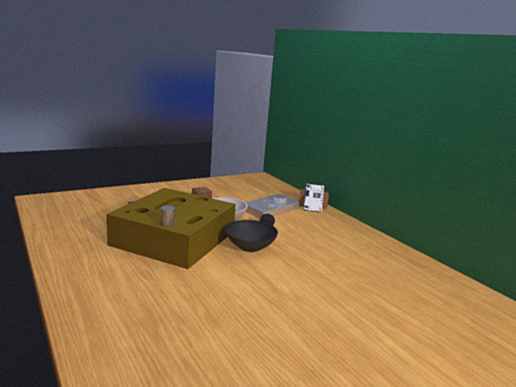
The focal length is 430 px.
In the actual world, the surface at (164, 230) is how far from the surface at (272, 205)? ~41.0 cm
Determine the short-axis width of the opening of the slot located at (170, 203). ~3.8 cm
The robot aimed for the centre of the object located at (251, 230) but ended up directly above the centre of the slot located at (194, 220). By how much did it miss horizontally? ~13.1 cm
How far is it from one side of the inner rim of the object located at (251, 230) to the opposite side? ~11.7 cm
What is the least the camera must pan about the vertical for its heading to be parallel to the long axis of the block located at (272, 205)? ~43 deg
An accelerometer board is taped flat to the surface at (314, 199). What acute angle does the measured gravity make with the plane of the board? ~39 deg
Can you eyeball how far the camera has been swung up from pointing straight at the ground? ~71 deg
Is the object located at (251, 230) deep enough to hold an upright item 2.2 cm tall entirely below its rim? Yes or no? yes
